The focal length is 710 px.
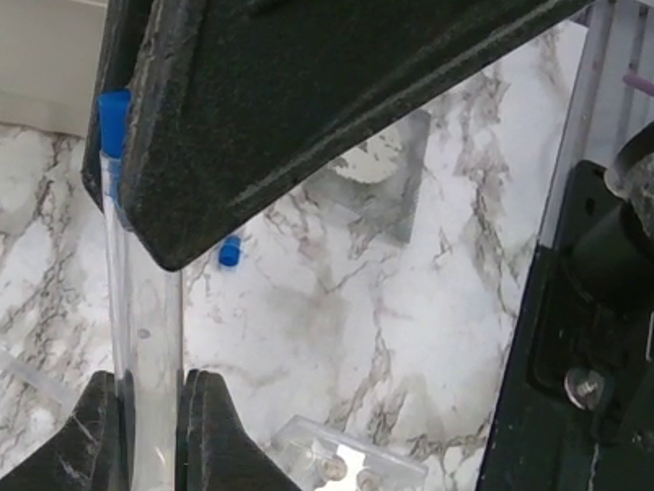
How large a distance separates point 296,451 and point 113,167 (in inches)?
12.01

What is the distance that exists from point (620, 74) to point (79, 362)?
20.16 inches

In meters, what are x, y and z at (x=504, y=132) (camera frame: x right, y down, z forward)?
(0.130, -0.084, 0.573)

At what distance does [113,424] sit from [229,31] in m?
0.061

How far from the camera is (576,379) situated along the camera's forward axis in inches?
18.21

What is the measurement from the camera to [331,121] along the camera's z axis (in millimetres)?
104

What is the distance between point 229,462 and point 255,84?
0.168 ft

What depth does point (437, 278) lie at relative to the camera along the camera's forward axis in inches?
18.94

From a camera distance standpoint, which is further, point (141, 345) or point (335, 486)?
point (335, 486)

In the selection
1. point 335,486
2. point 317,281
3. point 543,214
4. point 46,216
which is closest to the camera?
point 335,486

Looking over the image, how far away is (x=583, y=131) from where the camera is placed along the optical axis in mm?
600

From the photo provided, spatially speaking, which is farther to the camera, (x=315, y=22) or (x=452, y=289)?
(x=452, y=289)

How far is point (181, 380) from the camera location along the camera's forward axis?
12.4 cm

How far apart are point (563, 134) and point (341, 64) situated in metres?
0.524

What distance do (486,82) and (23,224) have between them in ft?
1.240

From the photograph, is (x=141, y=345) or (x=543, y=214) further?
(x=543, y=214)

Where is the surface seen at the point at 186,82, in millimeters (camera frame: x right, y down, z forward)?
(-19, -22, 94)

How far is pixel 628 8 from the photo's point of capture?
2.312 ft

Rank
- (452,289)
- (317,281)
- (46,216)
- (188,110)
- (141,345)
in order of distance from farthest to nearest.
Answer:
(452,289)
(317,281)
(46,216)
(141,345)
(188,110)

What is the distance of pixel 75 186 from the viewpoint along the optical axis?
0.430 m

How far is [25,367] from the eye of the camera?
14.19 inches

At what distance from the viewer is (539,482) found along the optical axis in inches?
16.73

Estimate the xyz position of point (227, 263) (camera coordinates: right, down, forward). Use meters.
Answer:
(-0.062, 0.011, 0.432)
